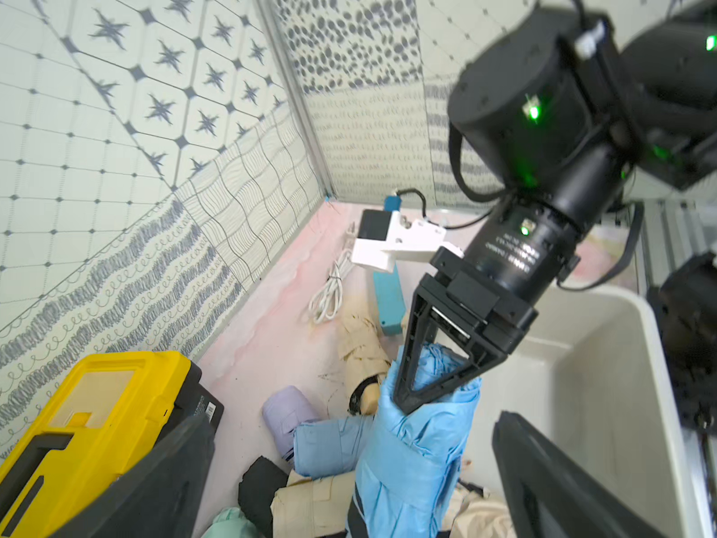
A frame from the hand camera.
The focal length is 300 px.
Prompt: how far left or right do the fingers have to go to be in line with the yellow toolbox at column 124, row 396
I need it in cm. A rough figure will do.
Response: 29 to the left

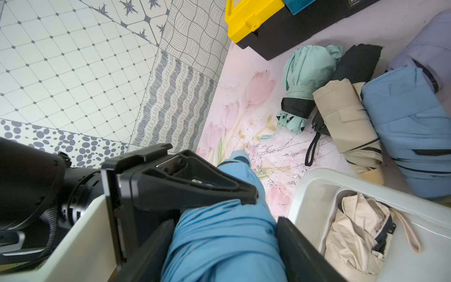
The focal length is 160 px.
Prompt: how far left or right do the fingers have to go to be in line with the beige umbrella at column 339, row 104
I need it in cm. A rough figure will do.
Response: 17 to the right

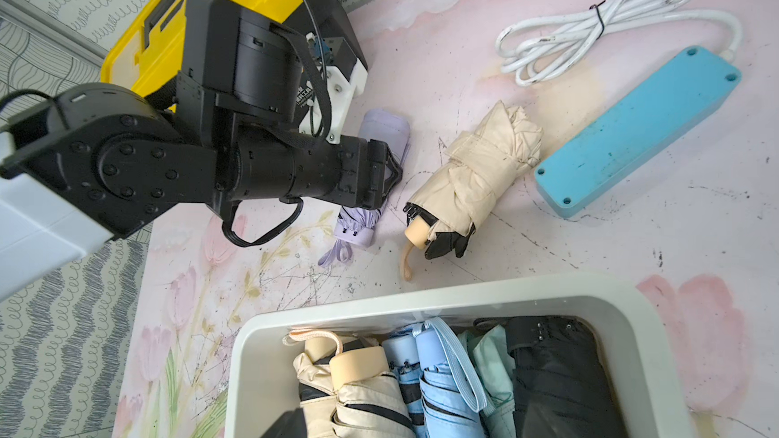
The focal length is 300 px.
Prompt: how far left or right do the fingers have to go to be in line with the beige umbrella at column 494, row 154
I need it in cm. A rough figure will do.
Response: 8 to the right

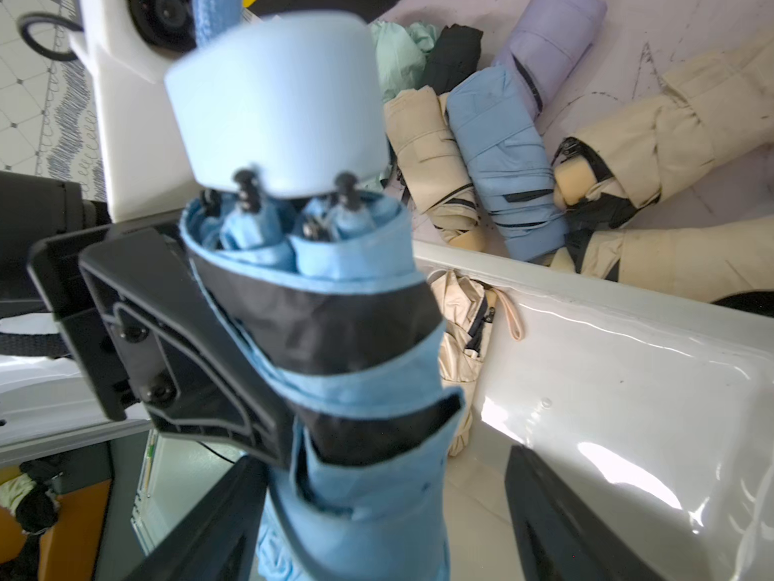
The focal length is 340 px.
Prompt: how far left or right do the fingers have to go to be in line with the beige umbrella at column 433, row 170
I need it in cm. A rough figure will do.
Response: 4 to the right

